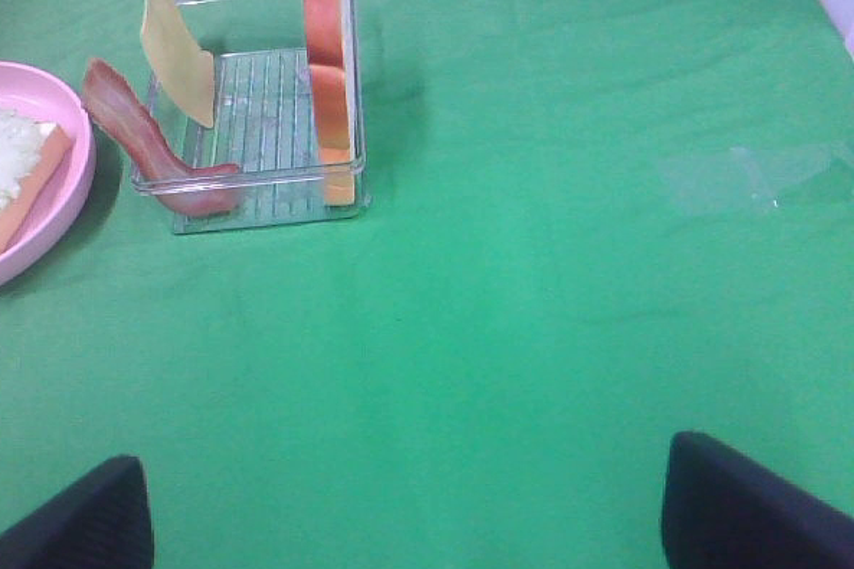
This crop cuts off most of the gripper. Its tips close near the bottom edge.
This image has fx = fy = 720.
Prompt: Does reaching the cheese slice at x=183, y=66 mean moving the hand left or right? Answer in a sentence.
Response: Relative to my fingers, the cheese slice at x=183, y=66 is on my left.

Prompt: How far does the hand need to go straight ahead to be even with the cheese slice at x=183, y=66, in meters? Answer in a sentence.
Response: Ignoring sideways offset, the cheese slice at x=183, y=66 is ahead of the fingertips along the tool axis by 0.42m.

